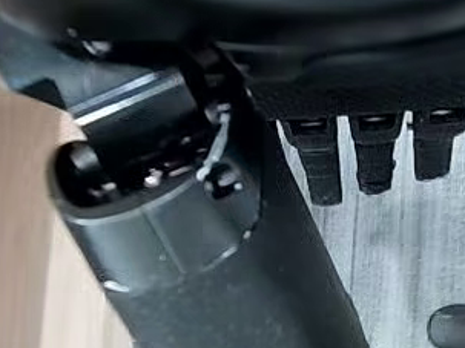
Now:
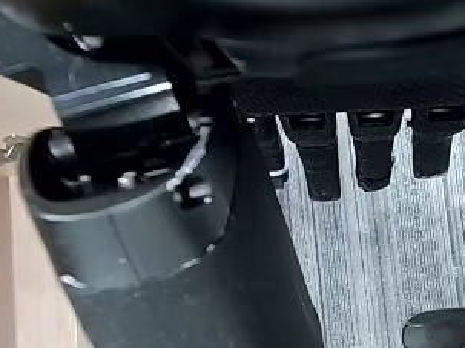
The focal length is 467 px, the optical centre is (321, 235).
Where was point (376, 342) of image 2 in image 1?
[400, 326]
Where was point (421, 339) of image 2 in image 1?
[447, 330]
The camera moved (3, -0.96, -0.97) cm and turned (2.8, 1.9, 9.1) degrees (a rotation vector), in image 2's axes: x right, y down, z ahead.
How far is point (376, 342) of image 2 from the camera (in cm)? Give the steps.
In image 1: (400, 326)
Lens distortion: small
With the camera's turn undone = (400, 326) rotated by (-2.8, -1.9, -9.1) degrees = (400, 337)
Disparity in x = 400 − 376 = 24 px
Pixels from centre = 400 − 321 = 79 px
Depth = (focal length × move right − pixels from centre × move ahead) / disparity = (467 × 3 − 79 × (-0.97)) / 24 = (1401 − (-76.63)) / 24 = 1477.63 / 24 = 61.6 cm
